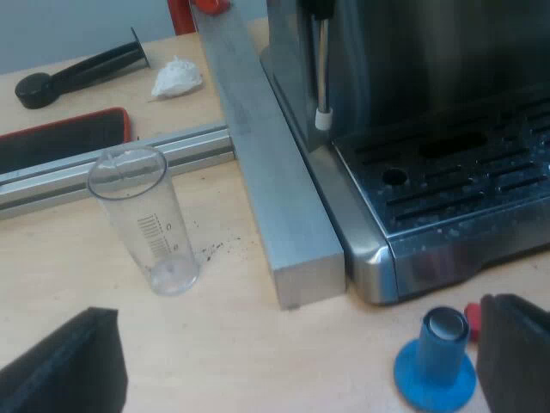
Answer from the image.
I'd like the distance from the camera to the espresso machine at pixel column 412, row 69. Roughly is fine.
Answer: 41 cm
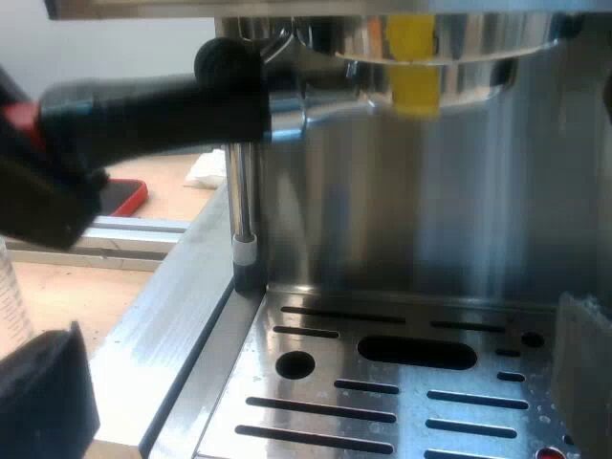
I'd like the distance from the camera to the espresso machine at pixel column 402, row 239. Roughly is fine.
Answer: 30 cm
